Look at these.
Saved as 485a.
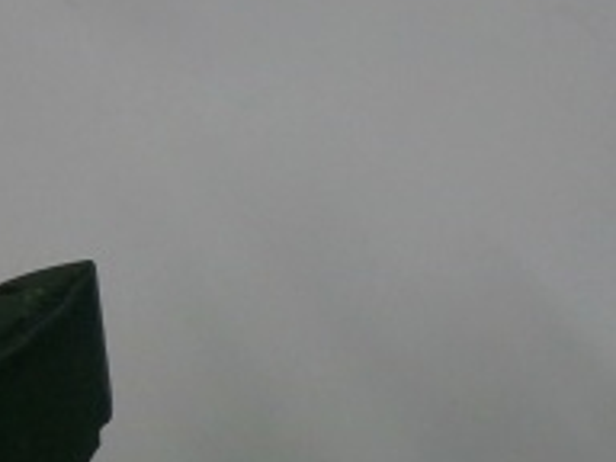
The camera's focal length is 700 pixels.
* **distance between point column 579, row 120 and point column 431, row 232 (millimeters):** 77
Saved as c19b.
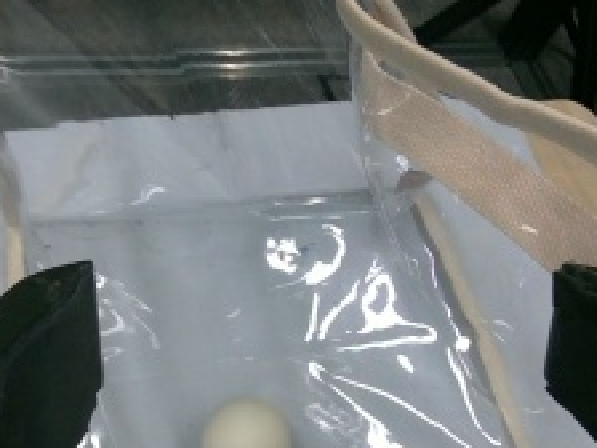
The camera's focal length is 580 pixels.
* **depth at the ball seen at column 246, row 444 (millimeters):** 275
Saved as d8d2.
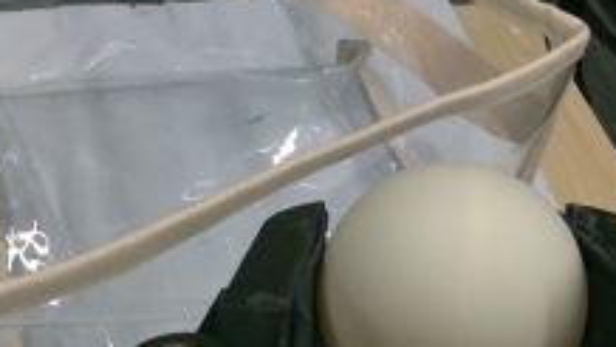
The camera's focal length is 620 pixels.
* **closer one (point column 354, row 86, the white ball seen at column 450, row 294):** white ball seen at column 450, row 294
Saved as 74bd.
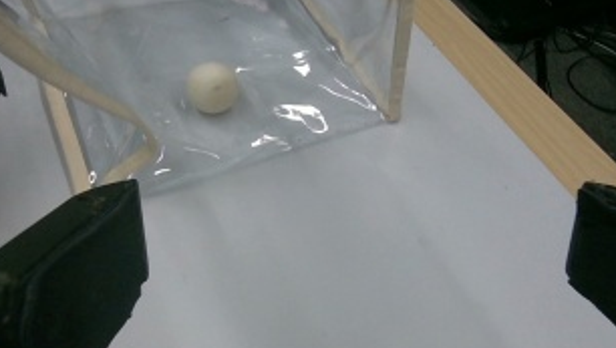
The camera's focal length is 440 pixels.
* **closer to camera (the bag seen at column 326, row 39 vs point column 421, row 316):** point column 421, row 316
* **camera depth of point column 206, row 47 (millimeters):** 389
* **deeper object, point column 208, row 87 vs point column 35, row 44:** point column 208, row 87
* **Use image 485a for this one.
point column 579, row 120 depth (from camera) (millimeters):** 239
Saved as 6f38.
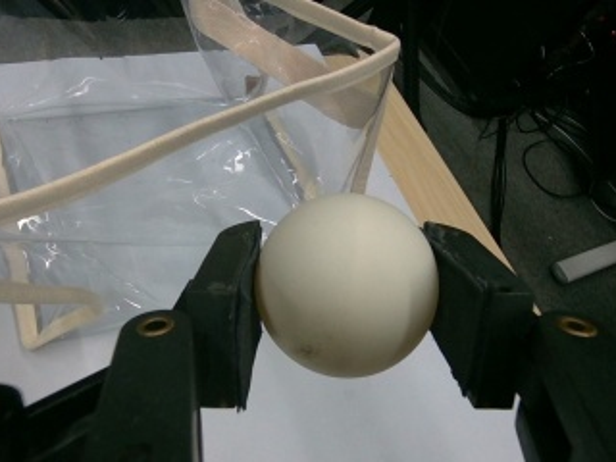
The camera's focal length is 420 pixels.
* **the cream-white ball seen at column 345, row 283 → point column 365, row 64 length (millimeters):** 142
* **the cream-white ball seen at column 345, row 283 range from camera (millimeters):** 78
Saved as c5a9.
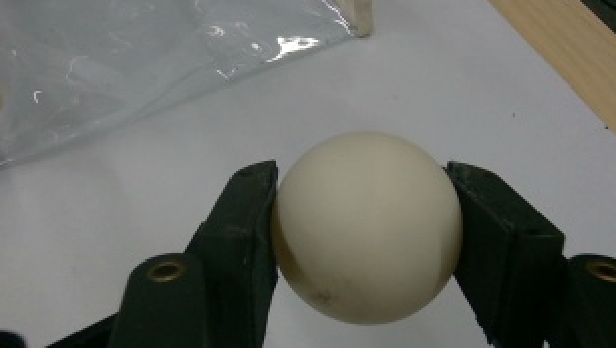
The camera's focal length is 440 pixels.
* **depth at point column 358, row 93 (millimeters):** 255
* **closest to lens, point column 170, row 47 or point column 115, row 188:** point column 115, row 188
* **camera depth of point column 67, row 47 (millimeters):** 254
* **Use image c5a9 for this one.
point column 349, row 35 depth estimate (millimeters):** 274
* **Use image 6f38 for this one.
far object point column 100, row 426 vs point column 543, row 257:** point column 543, row 257
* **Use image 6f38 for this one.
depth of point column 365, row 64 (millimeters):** 190
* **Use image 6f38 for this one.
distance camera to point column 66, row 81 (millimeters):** 386
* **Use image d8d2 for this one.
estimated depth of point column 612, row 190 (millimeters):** 452
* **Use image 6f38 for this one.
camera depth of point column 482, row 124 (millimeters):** 1505
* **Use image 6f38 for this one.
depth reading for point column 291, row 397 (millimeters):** 306
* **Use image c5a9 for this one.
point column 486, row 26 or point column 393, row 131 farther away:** point column 486, row 26
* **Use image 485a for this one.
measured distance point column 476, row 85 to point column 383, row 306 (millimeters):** 99
